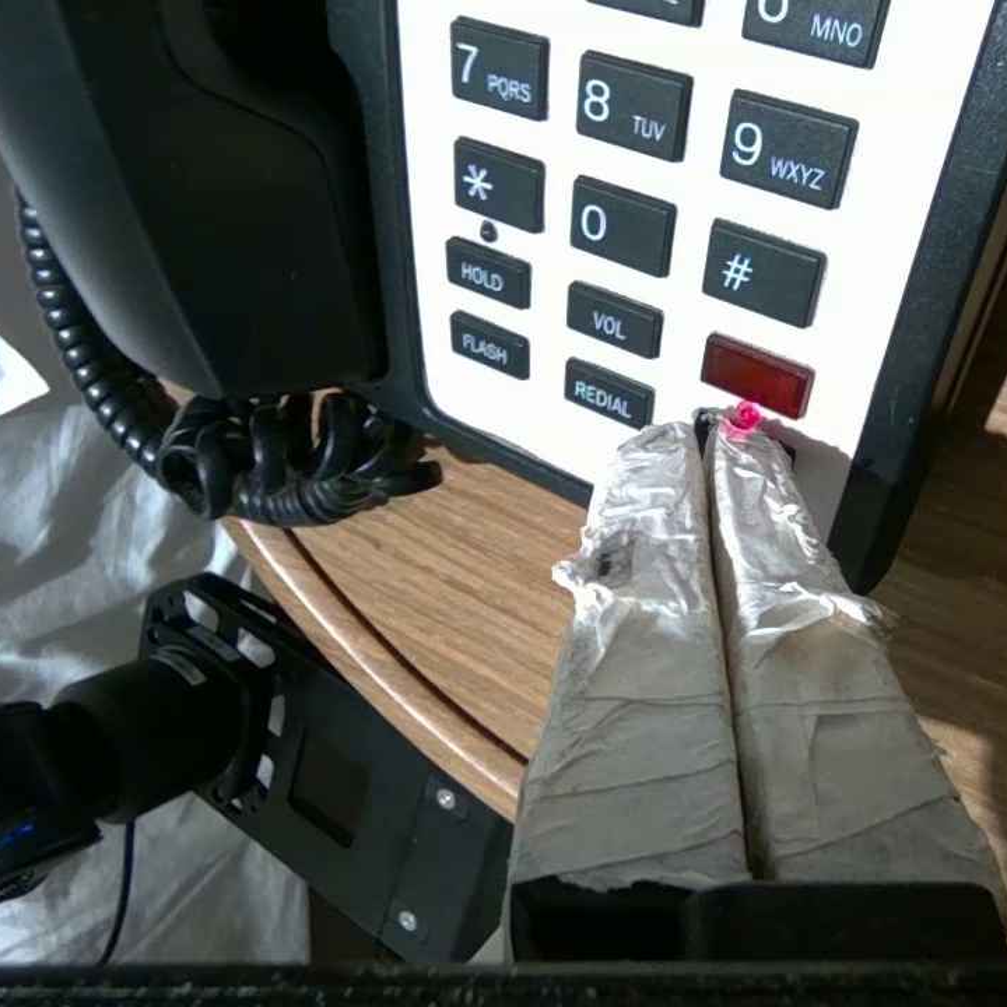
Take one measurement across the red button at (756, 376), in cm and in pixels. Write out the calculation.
True span: about 1.4 cm
Opposite edges: (704, 357), (808, 396)
Apparent span = sqrt((808 - 704)^2 + (396 - 357)^2) = 111 px
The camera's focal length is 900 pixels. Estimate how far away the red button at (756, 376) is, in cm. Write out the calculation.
Distance = focal length * true span / apparent span = 900 * 1.4 / 111 = 11.4 cm
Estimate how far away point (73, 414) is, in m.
0.591
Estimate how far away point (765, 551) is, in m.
0.099
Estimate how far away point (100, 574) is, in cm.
64.0
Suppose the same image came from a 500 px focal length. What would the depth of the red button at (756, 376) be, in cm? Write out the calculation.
Distance = focal length * true span / apparent span = 500 * 1.4 / 111 = 6.3 cm
